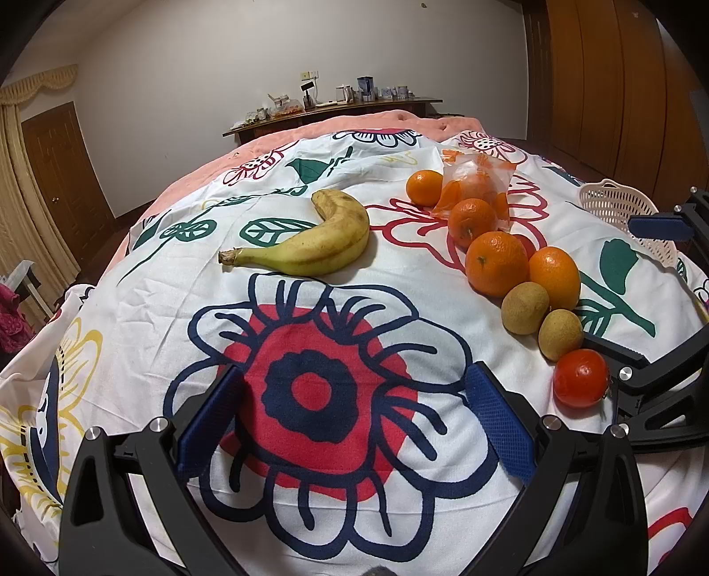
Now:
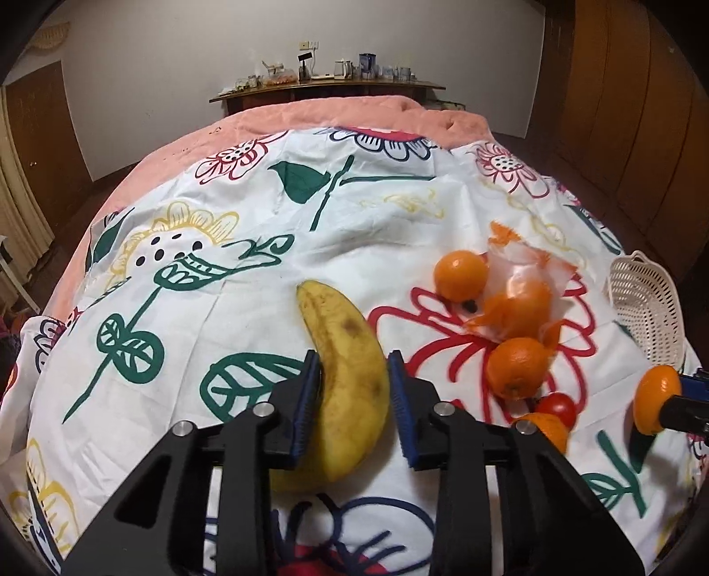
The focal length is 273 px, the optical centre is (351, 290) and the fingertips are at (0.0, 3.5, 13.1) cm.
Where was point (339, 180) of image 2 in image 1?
[341, 160]
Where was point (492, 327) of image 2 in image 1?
[449, 206]
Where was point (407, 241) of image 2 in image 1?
[388, 179]
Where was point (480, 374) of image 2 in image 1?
[446, 237]
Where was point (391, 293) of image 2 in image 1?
[374, 200]
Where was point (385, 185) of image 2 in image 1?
[376, 157]
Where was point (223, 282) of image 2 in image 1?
[259, 197]
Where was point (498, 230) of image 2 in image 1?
[448, 153]
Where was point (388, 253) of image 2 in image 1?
[374, 185]
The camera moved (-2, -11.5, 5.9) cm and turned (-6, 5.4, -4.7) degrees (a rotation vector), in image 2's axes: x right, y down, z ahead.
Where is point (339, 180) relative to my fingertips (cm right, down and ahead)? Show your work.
Match in image 1: (341, 160)
Lens distortion: too large to triangulate
Depth ≈ 31.9 cm
Right of the camera ≈ -1.5 cm
Down from the camera ≈ -13.5 cm
From the fingertips = (right, down, depth) - fingertips = (-1.5, -13.5, 31.9) - (0.0, 3.5, 13.1) = (-1.5, -17.0, 18.8) cm
Is that point where the fingertips would close? no
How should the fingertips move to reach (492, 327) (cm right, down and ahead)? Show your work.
Match in image 1: (449, 206)
Lens distortion: too large to triangulate
Depth ≈ 16.1 cm
Right of the camera ≈ 9.2 cm
Down from the camera ≈ 2.5 cm
From the fingertips = (right, down, depth) - fingertips = (9.2, 2.5, 16.1) - (0.0, 3.5, 13.1) = (9.2, -1.0, 3.0) cm
Is that point where the fingertips would close? no
